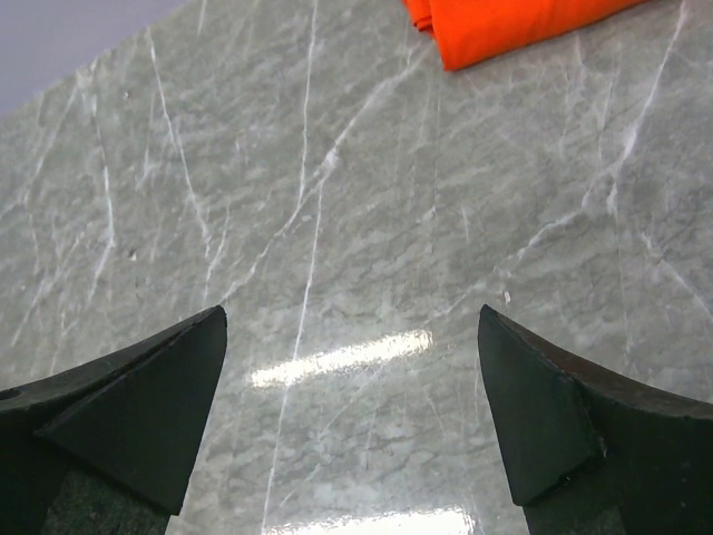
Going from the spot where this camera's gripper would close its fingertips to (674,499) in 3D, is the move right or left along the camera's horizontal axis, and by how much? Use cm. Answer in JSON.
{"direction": "right", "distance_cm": 4.6}

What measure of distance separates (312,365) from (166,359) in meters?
0.241

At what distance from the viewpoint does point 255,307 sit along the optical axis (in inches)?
14.67

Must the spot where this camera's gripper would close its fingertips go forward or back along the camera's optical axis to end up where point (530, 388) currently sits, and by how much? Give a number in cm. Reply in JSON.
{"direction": "back", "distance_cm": 4.8}

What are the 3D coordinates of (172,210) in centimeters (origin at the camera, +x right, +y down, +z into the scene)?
(-19.4, -5.5, 43.6)

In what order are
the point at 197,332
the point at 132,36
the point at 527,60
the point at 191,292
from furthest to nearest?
the point at 132,36 > the point at 191,292 > the point at 527,60 > the point at 197,332

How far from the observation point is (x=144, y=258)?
437 mm

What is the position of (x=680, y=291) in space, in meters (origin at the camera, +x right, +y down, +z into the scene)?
(0.187, 0.016, 0.258)

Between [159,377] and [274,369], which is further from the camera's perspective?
[274,369]

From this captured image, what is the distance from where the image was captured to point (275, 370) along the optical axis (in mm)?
352

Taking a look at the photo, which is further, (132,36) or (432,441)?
(132,36)

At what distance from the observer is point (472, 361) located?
0.295 meters

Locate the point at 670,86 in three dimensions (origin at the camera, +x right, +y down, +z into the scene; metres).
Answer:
(0.200, -0.117, 0.284)

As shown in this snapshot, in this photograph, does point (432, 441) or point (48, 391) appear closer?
point (48, 391)

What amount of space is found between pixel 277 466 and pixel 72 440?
0.289 meters

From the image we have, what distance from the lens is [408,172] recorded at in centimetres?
34.4

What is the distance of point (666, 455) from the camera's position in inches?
2.16

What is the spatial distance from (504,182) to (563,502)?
0.259 meters

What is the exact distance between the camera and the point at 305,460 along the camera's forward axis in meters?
0.326

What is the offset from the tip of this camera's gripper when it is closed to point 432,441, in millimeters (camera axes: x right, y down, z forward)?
(51, 100, 144)

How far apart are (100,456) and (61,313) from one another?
0.478m

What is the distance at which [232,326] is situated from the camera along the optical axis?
1.240ft

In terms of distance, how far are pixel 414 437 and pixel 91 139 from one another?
19.49 inches

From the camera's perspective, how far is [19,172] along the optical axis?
55.9cm

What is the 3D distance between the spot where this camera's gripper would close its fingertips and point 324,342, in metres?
0.197

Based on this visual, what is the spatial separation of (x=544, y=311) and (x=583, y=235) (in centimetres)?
5.6

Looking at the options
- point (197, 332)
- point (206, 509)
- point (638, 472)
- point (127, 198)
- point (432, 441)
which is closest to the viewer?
point (638, 472)
